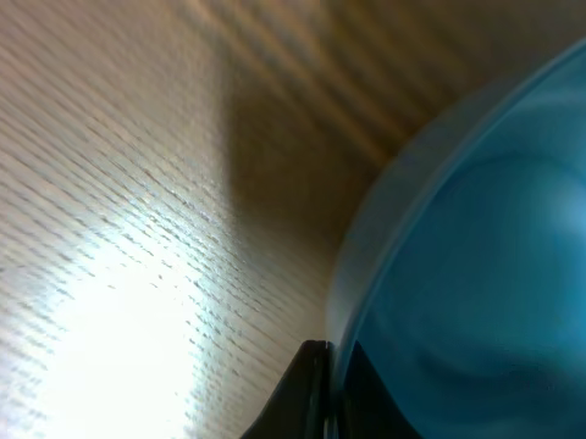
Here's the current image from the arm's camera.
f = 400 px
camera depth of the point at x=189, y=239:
6 inches
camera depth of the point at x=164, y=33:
5 inches
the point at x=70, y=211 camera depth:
5 inches
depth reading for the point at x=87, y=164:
5 inches
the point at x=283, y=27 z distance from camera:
5 inches
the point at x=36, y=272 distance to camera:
5 inches
